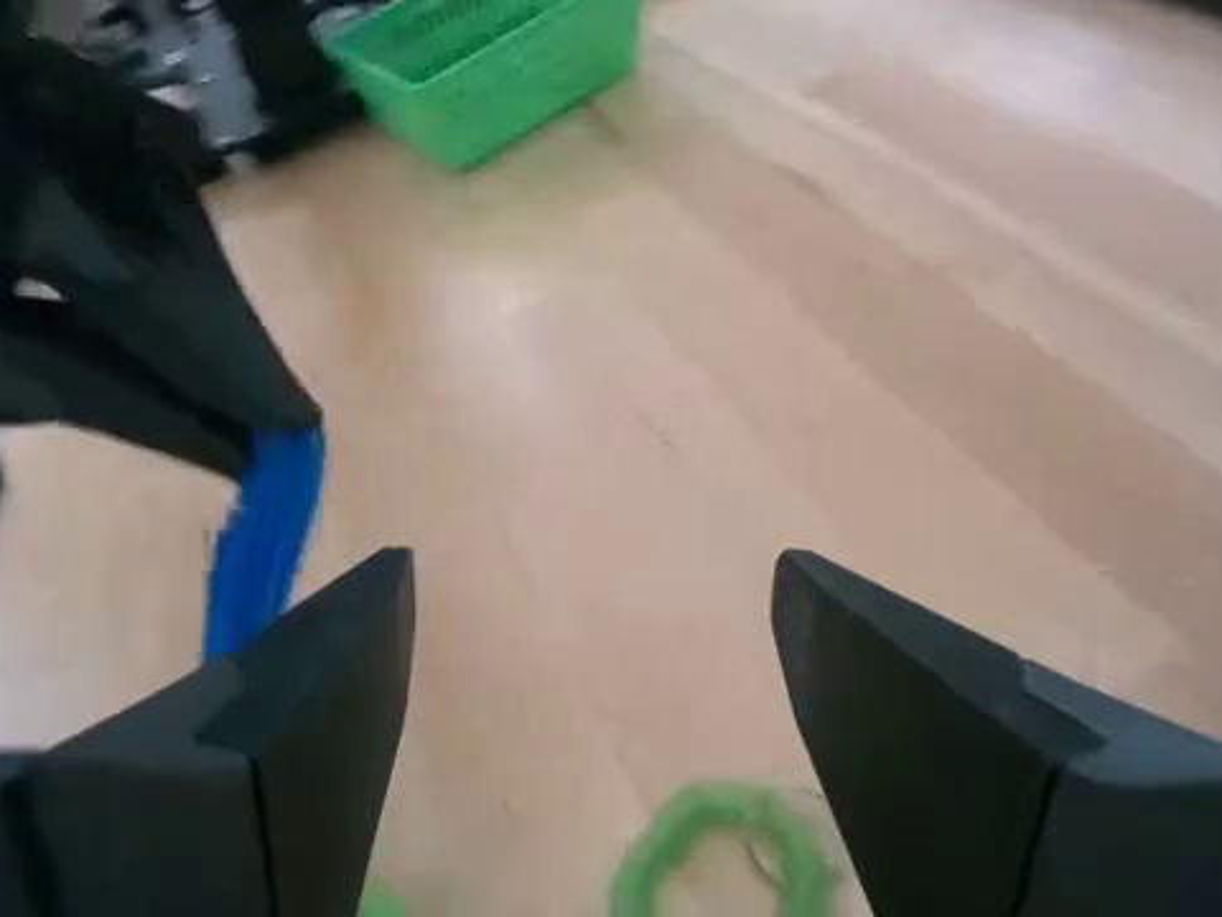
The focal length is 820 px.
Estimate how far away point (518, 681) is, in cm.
25.1
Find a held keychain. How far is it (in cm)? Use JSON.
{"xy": [260, 559], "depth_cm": 13.9}
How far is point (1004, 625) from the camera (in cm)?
22.7
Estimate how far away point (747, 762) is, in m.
0.220
